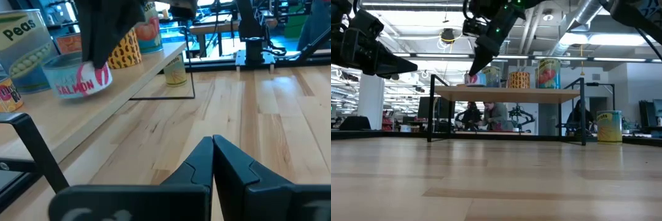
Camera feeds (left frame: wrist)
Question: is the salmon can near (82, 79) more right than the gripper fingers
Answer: No.

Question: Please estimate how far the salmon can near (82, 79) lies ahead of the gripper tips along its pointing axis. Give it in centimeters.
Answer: 10.2 centimeters.

